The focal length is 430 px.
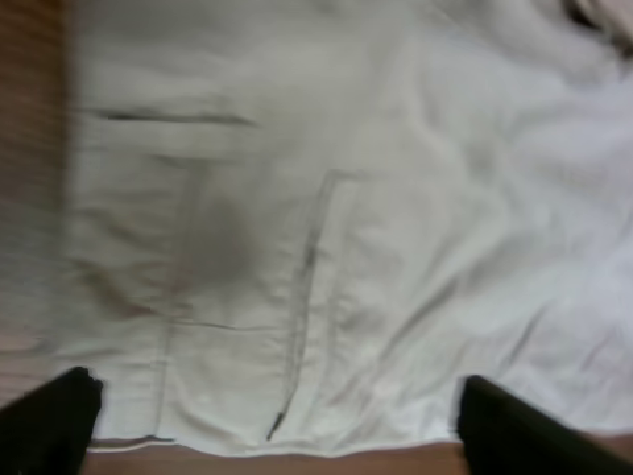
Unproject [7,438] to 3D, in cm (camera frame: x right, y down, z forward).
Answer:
(-4.7, 3.1, 6.1)

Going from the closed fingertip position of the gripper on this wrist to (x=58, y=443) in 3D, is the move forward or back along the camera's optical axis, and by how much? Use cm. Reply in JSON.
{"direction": "back", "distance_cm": 1.8}

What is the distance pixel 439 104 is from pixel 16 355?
0.753ft

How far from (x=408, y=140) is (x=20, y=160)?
0.165 m

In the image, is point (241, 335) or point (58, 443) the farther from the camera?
point (241, 335)

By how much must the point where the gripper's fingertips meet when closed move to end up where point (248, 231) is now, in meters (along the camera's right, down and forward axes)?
(-0.023, -0.037, 0.105)

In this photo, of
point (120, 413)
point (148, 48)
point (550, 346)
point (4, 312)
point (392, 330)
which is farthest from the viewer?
point (550, 346)

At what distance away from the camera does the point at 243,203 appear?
19.2 cm

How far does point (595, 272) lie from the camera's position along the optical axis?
11.73 inches

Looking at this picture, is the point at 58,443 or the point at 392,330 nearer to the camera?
the point at 58,443

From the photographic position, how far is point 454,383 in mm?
305

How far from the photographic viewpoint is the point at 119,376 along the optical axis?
0.693 feet

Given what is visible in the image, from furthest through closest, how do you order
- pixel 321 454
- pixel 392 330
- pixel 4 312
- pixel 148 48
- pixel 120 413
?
1. pixel 321 454
2. pixel 392 330
3. pixel 120 413
4. pixel 4 312
5. pixel 148 48

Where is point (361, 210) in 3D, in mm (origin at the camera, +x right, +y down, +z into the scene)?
(22, -13, 215)

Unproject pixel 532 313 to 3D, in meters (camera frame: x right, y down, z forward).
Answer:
(0.142, 0.050, 0.296)

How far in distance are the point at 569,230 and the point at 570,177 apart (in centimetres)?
3.7

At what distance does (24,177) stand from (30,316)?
6.6cm

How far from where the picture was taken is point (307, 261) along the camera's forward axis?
218 millimetres

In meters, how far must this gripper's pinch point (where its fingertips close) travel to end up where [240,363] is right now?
0.147

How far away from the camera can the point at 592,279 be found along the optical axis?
0.300 metres

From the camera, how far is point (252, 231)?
0.656 ft

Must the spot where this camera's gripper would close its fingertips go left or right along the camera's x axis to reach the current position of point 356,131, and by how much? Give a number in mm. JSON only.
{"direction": "right", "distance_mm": 27}

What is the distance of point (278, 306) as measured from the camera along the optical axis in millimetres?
225

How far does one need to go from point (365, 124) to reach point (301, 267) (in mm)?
76

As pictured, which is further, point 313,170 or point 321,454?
point 321,454

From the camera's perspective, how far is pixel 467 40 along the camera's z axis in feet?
0.635

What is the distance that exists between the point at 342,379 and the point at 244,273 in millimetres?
104
